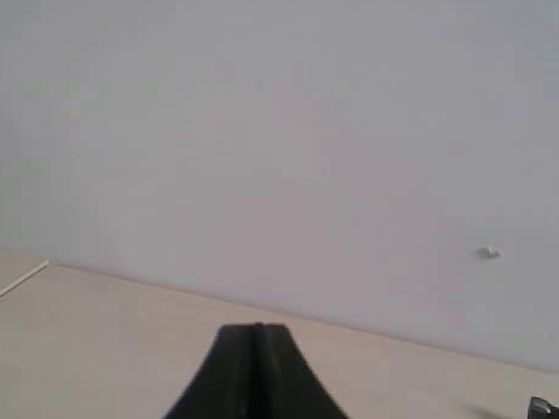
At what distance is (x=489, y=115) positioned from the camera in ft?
1.996

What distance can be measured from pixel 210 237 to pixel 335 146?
0.184m

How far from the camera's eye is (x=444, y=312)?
2.244ft

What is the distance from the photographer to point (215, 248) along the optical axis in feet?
2.316

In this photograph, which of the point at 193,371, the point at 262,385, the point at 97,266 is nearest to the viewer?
the point at 262,385

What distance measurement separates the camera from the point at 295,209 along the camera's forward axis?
0.674 m

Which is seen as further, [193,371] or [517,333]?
[517,333]

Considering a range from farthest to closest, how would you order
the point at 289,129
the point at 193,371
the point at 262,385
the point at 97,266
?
the point at 97,266 → the point at 289,129 → the point at 193,371 → the point at 262,385

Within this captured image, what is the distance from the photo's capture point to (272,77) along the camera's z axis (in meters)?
0.631

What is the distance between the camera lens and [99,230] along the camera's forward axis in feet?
2.377

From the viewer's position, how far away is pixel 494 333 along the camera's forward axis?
68.2 centimetres

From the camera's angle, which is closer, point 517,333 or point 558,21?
point 558,21

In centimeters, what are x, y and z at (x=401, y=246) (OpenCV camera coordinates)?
(13.5, 4.2, 66.8)

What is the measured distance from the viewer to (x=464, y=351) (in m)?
0.695

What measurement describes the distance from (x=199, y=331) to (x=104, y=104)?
27.8 cm

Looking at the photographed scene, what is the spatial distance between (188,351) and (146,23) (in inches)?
13.75

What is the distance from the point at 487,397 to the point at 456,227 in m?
0.175

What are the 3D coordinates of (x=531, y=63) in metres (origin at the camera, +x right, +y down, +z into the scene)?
(0.241, -0.140, 0.587)

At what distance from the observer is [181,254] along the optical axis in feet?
2.350

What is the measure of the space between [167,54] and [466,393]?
471mm

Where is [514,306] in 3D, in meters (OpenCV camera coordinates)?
(0.257, 0.106, 0.668)

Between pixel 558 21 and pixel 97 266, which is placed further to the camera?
pixel 97 266

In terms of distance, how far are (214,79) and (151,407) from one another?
341 mm
